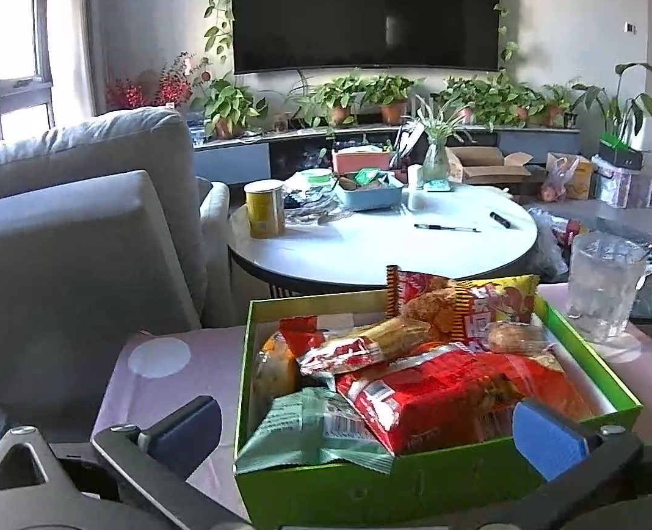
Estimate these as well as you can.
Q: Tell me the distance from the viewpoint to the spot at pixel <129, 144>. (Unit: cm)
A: Approx. 54.2cm
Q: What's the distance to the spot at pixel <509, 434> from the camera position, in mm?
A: Approx. 272mm
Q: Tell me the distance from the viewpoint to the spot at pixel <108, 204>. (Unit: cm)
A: Approx. 46.7cm
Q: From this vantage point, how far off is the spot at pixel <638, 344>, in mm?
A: Approx. 408mm
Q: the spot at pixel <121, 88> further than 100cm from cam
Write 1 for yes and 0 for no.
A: 1
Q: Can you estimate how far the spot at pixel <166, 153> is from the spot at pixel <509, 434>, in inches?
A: Approx. 20.5in
